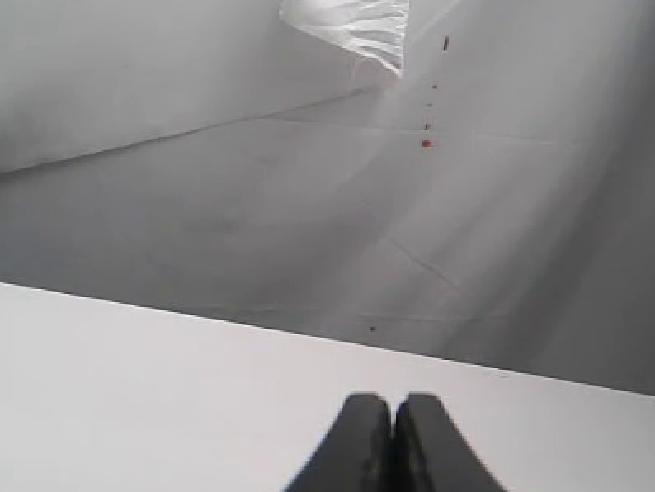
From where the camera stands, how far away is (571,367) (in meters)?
1.02

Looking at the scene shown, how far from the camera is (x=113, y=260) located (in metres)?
0.98

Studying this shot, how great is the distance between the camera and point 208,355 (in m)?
0.65

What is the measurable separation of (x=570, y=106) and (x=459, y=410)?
0.46 metres

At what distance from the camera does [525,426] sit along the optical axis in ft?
2.01

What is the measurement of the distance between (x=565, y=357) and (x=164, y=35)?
0.62 metres

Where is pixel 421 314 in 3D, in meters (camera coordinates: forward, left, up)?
(1.002, -0.117, -0.085)

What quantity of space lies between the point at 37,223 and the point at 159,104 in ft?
0.66

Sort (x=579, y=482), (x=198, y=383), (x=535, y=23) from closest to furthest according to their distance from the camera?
(x=579, y=482) → (x=198, y=383) → (x=535, y=23)

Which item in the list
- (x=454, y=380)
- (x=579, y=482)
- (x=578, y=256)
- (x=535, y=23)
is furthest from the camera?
(x=578, y=256)

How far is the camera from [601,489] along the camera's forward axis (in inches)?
21.50

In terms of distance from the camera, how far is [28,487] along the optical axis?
18.13 inches

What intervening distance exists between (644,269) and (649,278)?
13mm

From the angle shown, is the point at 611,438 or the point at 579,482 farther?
the point at 611,438

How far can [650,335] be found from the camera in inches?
39.71

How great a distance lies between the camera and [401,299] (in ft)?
3.27

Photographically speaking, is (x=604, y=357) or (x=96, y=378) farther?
(x=604, y=357)

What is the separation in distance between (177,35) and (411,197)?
0.32 metres

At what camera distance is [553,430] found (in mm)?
614

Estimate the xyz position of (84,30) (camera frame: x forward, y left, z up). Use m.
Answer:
(0.908, 0.259, 0.231)

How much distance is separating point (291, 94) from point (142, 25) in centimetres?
17.3

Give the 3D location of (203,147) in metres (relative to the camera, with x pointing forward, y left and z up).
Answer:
(0.944, 0.140, 0.112)

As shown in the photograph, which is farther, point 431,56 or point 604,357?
point 604,357
